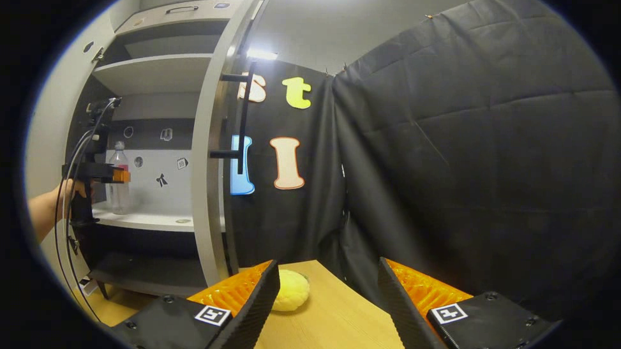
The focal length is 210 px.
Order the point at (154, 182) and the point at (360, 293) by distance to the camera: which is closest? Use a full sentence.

Between the point at (154, 182) and the point at (360, 293), the lens is nearest to the point at (154, 182).

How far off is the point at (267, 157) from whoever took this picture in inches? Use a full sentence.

The range from the camera to the point at (267, 157) is 35.6 in.

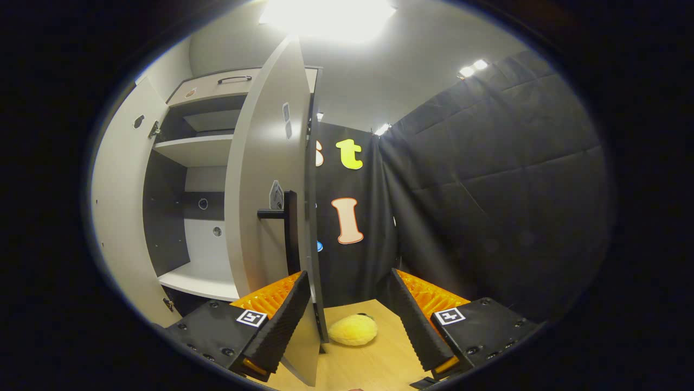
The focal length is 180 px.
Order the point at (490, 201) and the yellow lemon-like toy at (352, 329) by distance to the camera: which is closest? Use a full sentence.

Between the point at (490, 201) and the yellow lemon-like toy at (352, 329), the lens is nearest to the yellow lemon-like toy at (352, 329).

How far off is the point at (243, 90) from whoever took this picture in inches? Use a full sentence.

The range from the camera to the point at (243, 90) is 13.1 in.

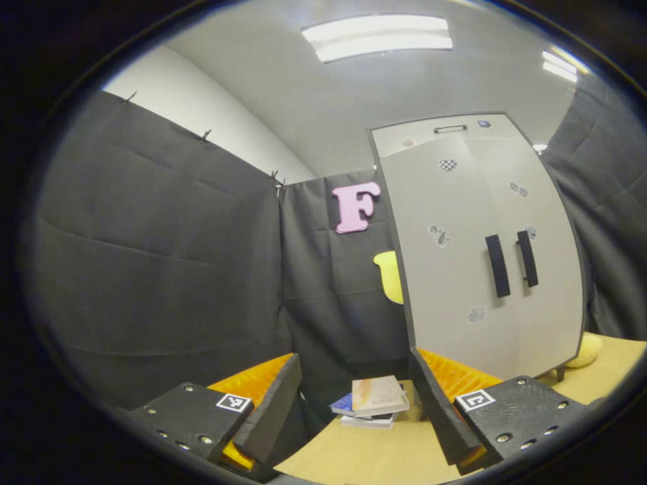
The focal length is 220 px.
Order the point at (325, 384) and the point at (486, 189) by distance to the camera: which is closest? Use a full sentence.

Between the point at (325, 384) and the point at (486, 189), the lens is nearest to the point at (486, 189).

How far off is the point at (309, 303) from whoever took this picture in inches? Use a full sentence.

The range from the camera to the point at (309, 303) is 41.9 in.

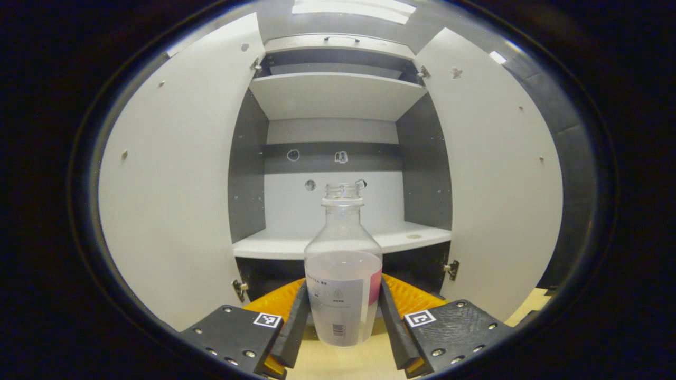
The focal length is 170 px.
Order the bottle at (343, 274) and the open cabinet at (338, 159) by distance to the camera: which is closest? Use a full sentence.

Between the bottle at (343, 274) and the open cabinet at (338, 159), the lens is nearest to the bottle.

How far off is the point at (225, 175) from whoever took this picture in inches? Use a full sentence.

The range from the camera to the point at (225, 175) is 10.9 in.

